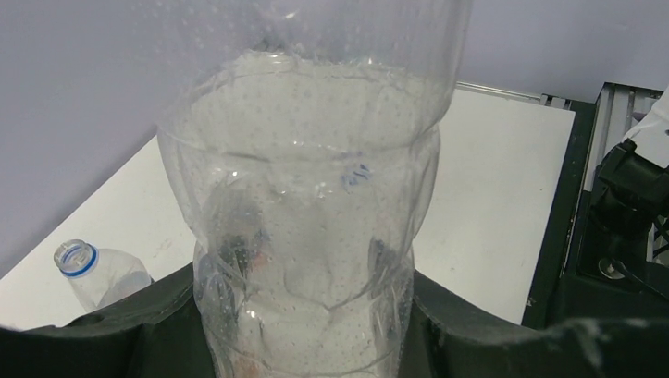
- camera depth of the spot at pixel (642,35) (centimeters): 64.0
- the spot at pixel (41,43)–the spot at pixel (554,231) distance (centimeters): 76.6
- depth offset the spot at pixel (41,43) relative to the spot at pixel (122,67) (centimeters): -12.6
